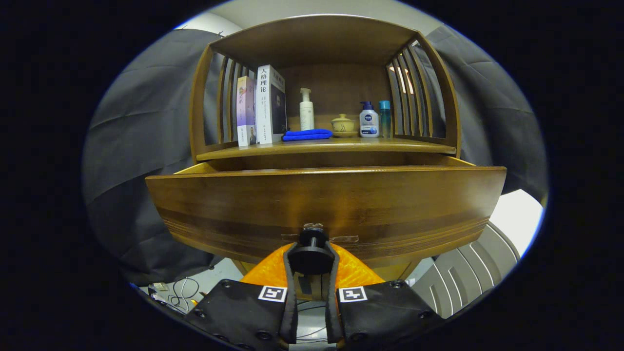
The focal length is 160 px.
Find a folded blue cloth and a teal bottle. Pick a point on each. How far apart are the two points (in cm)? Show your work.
Folded blue cloth: pixel (307, 134), depth ≈ 41.0 cm
Teal bottle: pixel (384, 118), depth ≈ 41.8 cm
Difference in the image plane ≈ 24.4 cm
Depth difference = 41.8 - 41.0 = 0.8 cm
Total distance = sqrt(difference in the image plane^2 + depth difference^2) = sqrt(24.4^2 + 0.8^2) = 24.4 cm
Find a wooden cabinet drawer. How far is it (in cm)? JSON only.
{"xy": [325, 204], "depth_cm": 13.5}
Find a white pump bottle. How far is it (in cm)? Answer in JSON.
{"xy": [306, 110], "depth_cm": 43.8}
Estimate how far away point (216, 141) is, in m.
0.77
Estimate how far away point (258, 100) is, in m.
0.34
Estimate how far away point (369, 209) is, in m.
0.13
